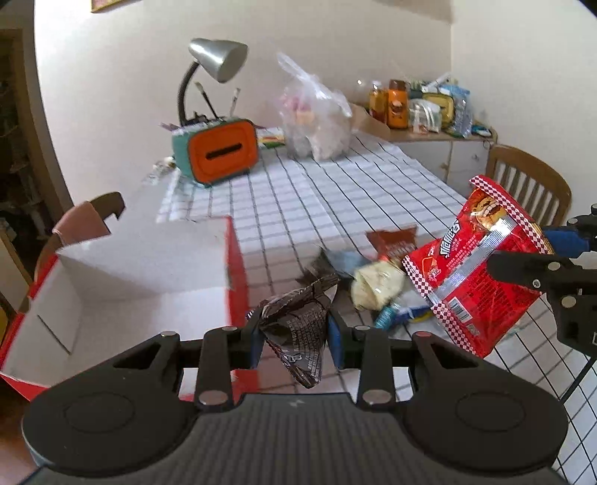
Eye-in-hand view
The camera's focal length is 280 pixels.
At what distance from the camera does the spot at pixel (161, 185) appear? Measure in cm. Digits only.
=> 69.9
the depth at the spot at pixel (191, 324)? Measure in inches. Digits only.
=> 12.9
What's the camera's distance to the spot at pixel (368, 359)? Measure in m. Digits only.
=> 0.077
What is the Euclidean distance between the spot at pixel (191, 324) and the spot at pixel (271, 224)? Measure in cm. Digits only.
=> 24.1
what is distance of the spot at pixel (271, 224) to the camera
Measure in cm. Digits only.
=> 50.4
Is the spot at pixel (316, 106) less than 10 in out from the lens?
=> No.
